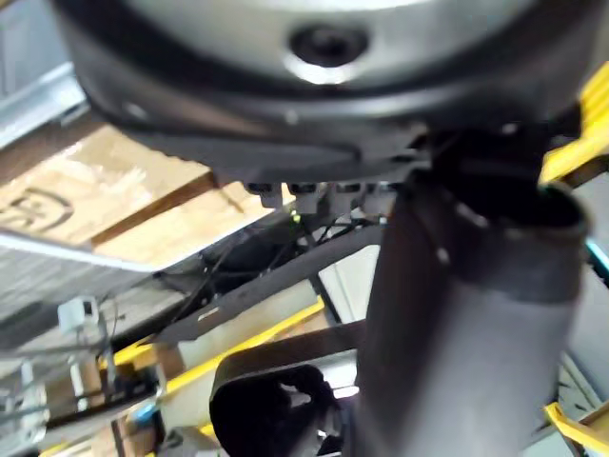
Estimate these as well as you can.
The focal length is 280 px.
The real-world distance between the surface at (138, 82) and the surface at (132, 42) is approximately 0.5 centimeters.
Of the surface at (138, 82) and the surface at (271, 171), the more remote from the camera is the surface at (271, 171).
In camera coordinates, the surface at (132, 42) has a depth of 4.3 centimeters.
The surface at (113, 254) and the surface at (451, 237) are 50.2 centimeters apart.
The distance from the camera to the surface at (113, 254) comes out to 42.6 centimeters.
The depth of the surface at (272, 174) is 6.9 centimeters.
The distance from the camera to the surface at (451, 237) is 4.6 centimeters.
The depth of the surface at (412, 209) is 5.1 centimeters.
